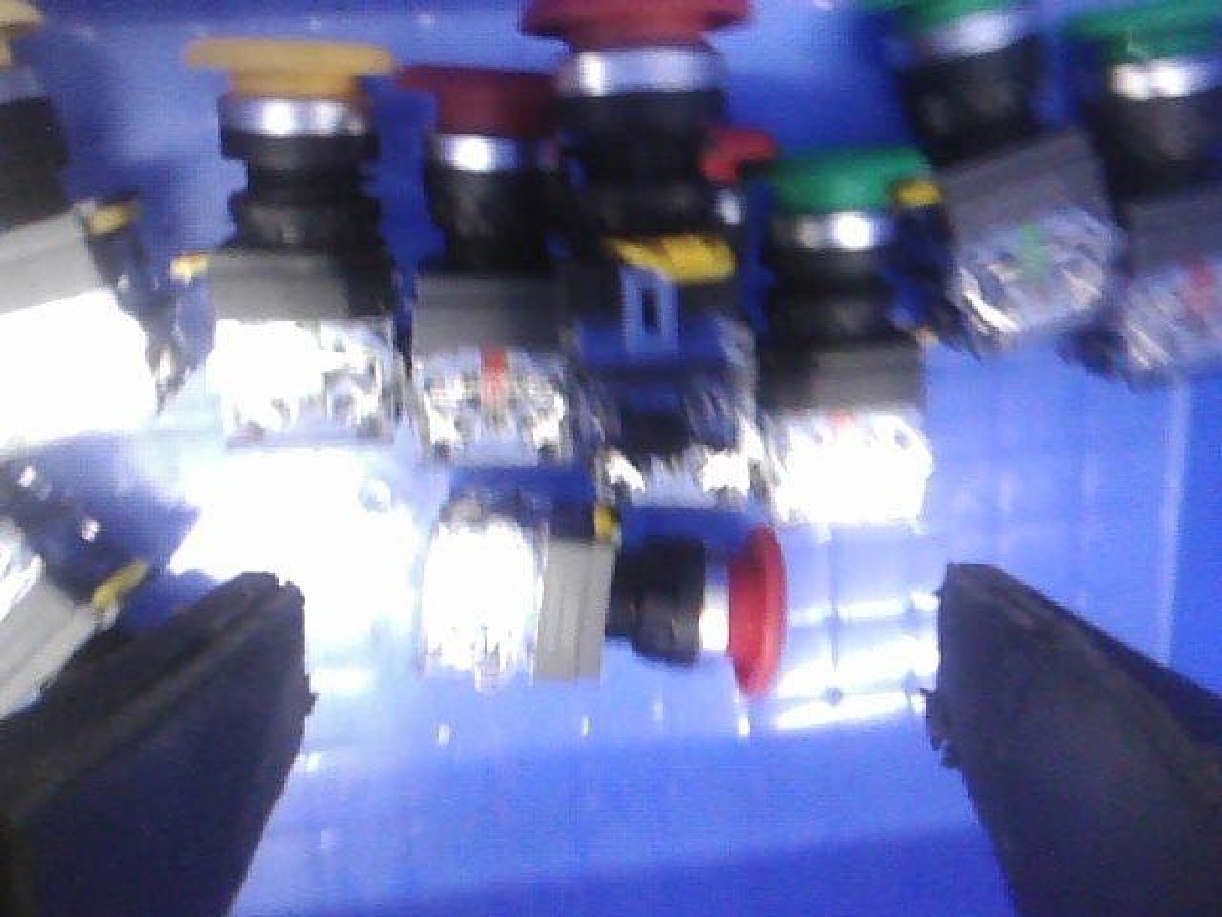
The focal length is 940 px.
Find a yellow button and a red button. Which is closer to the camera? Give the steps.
Yellow button: at (289, 86), depth ≈ 16.0 cm
Red button: at (757, 608), depth ≈ 19.9 cm
Comparison: 16.0 < 19.9
Answer: yellow button
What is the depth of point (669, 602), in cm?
19.5
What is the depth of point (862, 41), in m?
0.203
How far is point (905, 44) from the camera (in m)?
0.187
